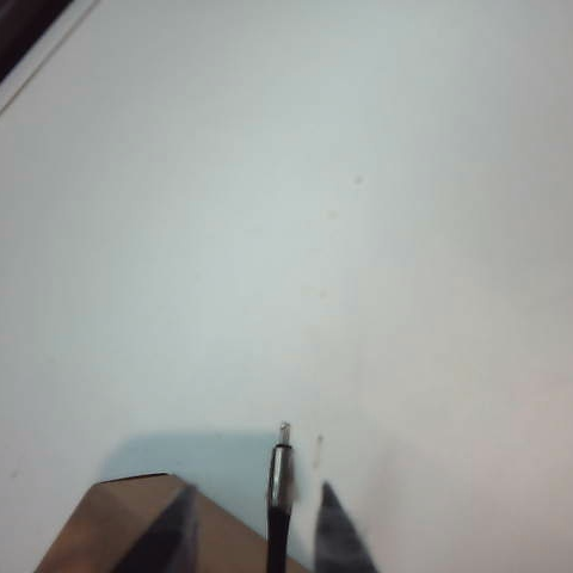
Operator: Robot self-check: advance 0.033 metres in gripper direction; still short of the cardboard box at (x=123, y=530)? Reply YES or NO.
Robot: YES
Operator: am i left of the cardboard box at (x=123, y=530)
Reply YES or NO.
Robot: NO
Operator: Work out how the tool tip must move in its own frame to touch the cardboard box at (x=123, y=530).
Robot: left by 0.050 metres, down by 0.071 metres, forward by 0.048 metres
